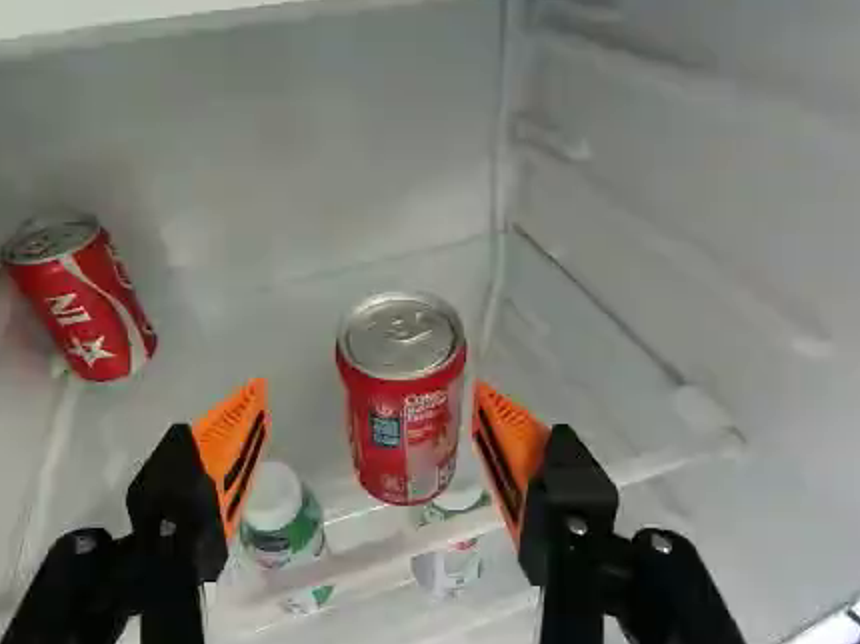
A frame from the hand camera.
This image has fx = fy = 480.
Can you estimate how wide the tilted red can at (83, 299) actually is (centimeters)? 5.9
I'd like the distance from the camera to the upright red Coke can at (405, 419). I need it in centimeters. 20.0
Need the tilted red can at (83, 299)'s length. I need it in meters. 0.113
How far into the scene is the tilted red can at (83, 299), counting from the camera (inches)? 11.3
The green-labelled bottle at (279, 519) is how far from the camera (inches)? 11.6
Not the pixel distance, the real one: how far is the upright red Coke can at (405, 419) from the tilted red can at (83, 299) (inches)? 8.5
